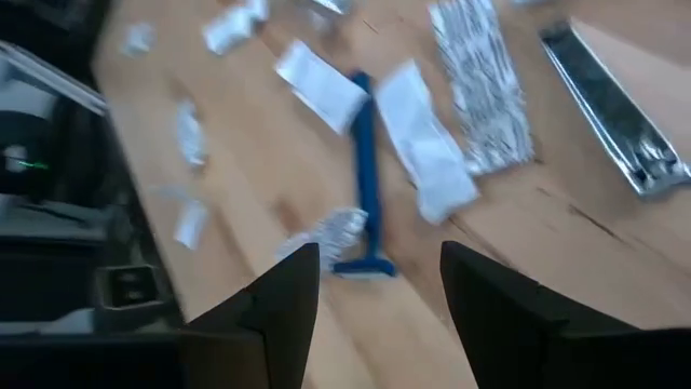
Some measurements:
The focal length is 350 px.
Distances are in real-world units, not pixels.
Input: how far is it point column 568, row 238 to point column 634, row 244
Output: 0.8 inches
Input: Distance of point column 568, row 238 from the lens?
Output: 5.2 inches
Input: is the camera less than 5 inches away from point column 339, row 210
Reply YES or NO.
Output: NO
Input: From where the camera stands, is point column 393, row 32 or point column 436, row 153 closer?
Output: Point column 436, row 153
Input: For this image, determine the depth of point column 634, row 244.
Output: 4.8 inches
